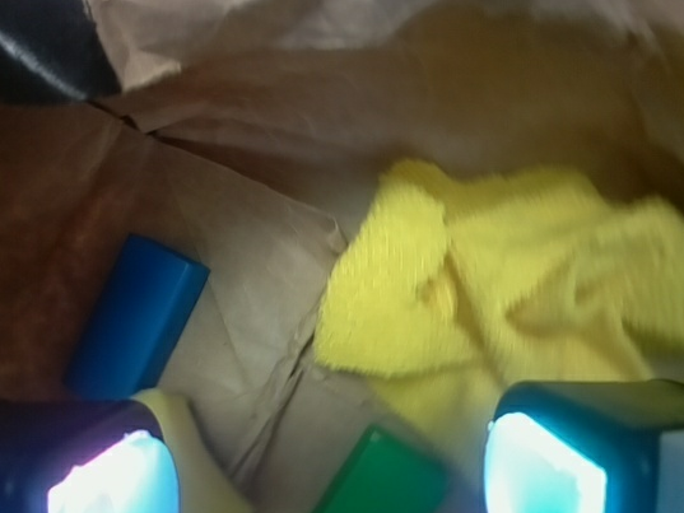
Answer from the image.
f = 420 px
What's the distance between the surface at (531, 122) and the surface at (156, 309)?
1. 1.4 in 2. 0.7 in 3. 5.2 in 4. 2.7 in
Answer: 3.
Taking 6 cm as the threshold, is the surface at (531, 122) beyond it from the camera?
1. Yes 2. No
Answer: 1.
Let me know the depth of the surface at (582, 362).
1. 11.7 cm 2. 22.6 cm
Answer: 1.
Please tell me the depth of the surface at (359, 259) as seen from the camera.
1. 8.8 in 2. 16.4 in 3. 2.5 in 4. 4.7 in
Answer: 4.
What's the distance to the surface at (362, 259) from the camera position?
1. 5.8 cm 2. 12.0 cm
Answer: 2.
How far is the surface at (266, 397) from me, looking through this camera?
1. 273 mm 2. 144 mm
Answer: 2.
